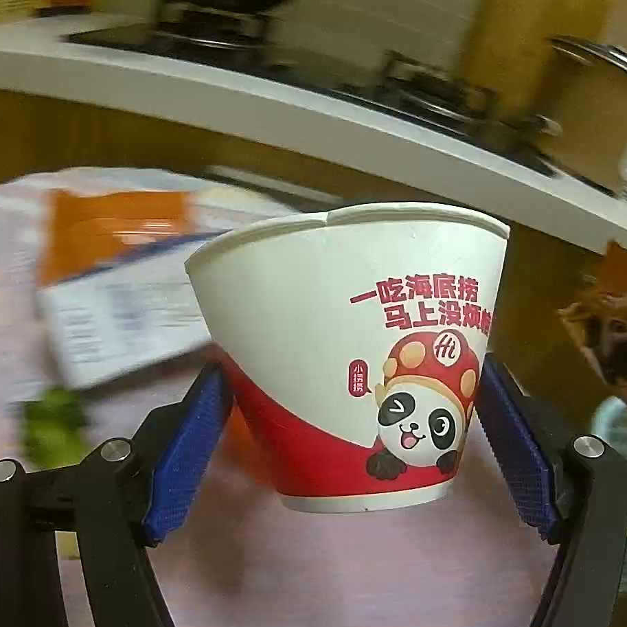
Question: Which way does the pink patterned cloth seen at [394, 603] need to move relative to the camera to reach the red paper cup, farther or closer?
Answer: closer

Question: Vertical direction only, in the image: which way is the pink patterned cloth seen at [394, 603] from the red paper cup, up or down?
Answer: down

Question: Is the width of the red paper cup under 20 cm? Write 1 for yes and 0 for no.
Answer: 1

